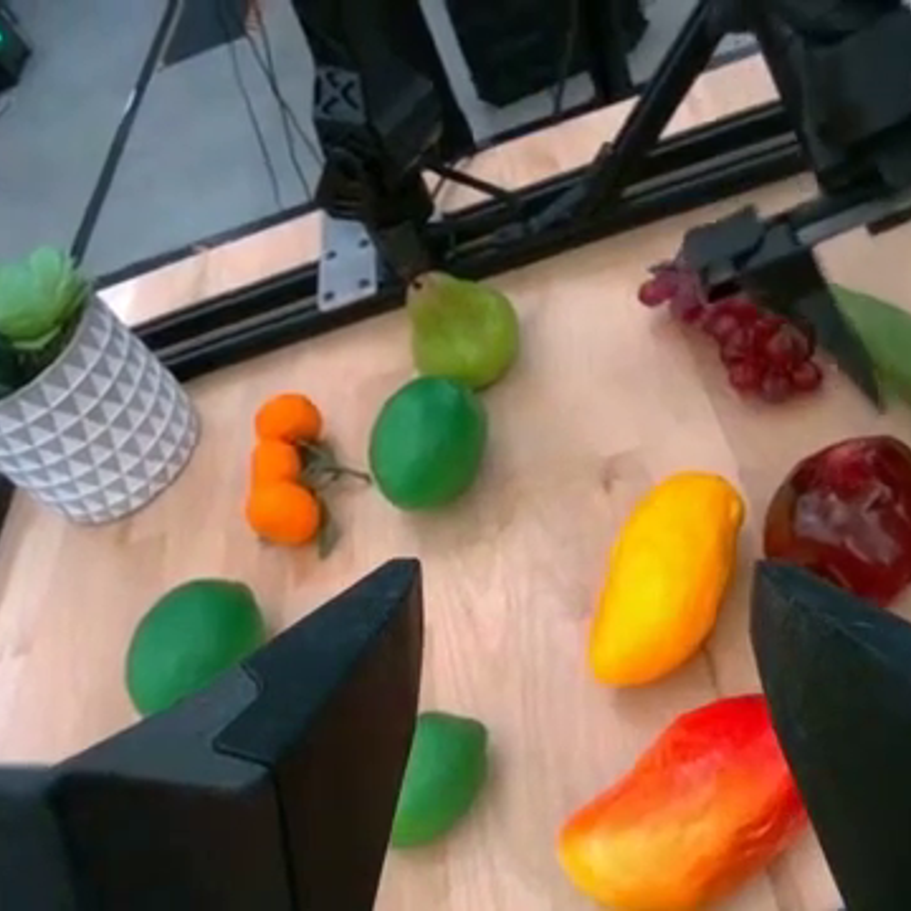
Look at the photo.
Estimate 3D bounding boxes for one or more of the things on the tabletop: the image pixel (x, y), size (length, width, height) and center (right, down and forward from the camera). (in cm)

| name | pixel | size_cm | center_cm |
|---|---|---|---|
| yellow mango | [674, 557] | [10.6, 5.0, 5.0] | [10.6, 6.6, 39.2] |

